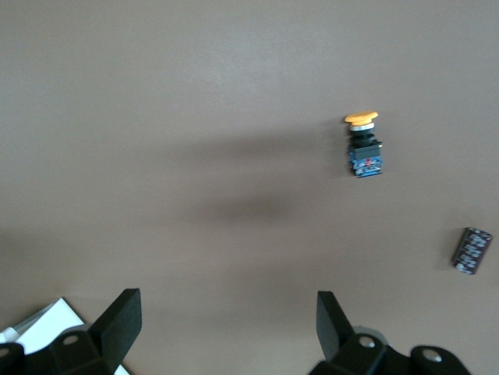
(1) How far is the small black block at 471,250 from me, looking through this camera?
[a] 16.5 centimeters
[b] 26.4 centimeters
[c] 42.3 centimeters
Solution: [c]
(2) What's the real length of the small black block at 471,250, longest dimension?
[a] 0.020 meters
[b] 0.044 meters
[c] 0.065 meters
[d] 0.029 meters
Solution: [c]
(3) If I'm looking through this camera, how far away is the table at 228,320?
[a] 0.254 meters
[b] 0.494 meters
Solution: [b]
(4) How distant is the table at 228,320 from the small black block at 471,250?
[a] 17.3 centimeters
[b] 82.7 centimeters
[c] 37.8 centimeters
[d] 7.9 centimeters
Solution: [c]
